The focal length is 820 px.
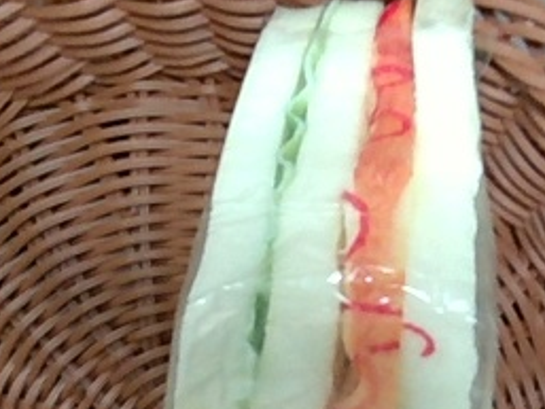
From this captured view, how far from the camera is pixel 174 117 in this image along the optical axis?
0.788ft

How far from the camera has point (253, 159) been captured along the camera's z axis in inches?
6.04

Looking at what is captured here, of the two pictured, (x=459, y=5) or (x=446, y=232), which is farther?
(x=459, y=5)

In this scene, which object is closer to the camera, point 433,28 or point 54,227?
point 433,28

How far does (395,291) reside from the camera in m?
0.13

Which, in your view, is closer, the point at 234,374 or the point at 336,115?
the point at 234,374

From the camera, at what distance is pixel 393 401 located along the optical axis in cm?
12.4

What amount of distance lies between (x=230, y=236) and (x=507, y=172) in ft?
0.31

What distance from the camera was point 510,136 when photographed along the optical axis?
200 millimetres

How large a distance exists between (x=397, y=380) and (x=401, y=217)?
3.0 cm

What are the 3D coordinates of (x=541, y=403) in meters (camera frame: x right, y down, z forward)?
(0.076, 0.056, 0.221)

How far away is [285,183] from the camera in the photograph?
0.15 m

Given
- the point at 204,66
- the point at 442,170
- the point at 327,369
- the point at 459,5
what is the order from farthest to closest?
the point at 204,66
the point at 459,5
the point at 442,170
the point at 327,369

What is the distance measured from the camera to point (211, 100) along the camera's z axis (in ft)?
0.79

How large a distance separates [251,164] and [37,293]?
11.5 centimetres

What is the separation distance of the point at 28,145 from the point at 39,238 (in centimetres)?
2.6

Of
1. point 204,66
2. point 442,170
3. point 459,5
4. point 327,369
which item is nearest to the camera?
point 327,369

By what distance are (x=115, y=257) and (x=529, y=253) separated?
11.7 cm

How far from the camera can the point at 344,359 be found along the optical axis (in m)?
0.13

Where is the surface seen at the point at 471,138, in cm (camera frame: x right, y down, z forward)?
(3.7, -1.2, 15.1)

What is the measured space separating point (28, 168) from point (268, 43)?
9.7 centimetres

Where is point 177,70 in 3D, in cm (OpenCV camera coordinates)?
(-2.5, -3.6, 23.7)

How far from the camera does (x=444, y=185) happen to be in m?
0.14
